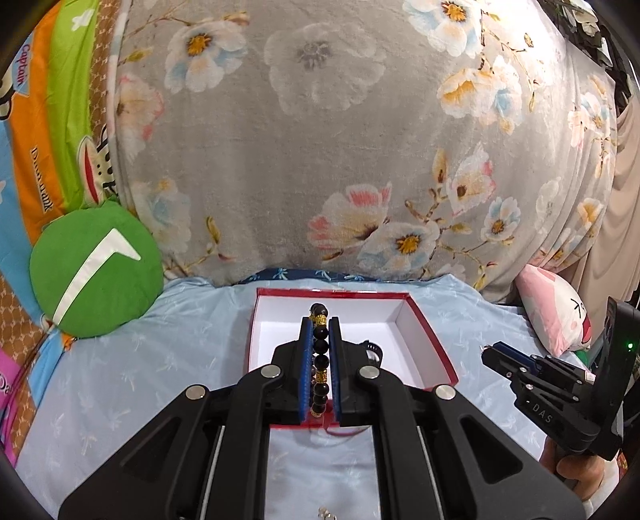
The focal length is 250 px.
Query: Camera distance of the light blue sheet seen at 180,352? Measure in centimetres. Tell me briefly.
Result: I'd say 39.5 centimeters.
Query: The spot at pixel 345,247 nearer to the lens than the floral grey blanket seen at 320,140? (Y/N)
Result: N
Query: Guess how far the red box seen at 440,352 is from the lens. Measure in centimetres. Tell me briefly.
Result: The depth is 38.5 centimeters.
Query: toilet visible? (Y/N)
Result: N
